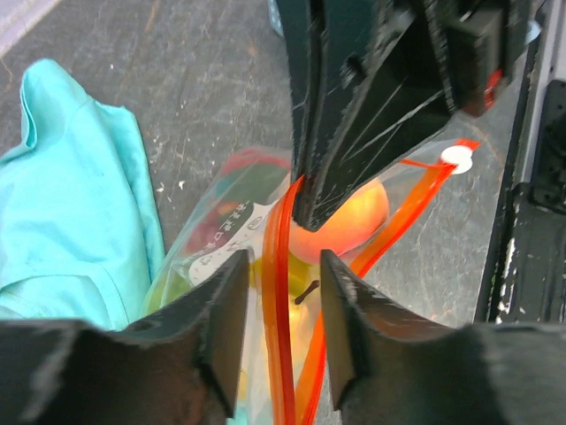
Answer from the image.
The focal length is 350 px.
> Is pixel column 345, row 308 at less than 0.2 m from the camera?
Yes
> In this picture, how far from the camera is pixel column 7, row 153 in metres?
0.407 m
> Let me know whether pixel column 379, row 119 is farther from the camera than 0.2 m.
No
